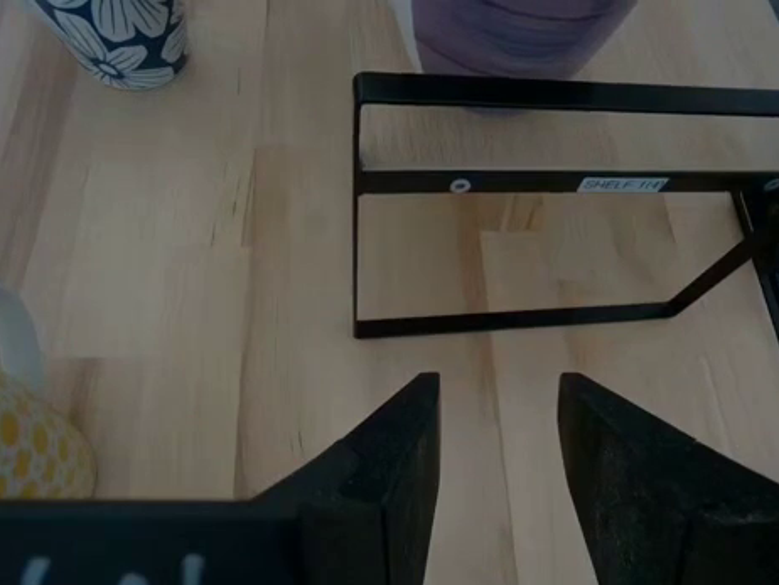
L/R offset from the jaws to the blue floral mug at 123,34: 7.8 inches left
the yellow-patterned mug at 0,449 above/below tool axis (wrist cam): 1.8 inches down
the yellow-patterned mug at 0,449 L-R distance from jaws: 6.2 inches left
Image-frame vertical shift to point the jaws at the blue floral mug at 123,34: up
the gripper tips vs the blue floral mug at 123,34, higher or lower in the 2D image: lower
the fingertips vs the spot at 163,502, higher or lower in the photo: higher
